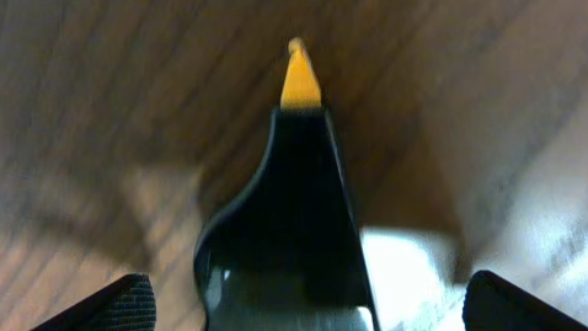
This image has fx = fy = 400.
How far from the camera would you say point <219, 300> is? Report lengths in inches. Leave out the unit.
3.9
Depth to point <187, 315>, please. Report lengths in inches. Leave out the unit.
4.4
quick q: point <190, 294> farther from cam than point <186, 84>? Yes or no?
Yes.
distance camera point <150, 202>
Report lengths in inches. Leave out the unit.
3.9
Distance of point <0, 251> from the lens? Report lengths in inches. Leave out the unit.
4.3
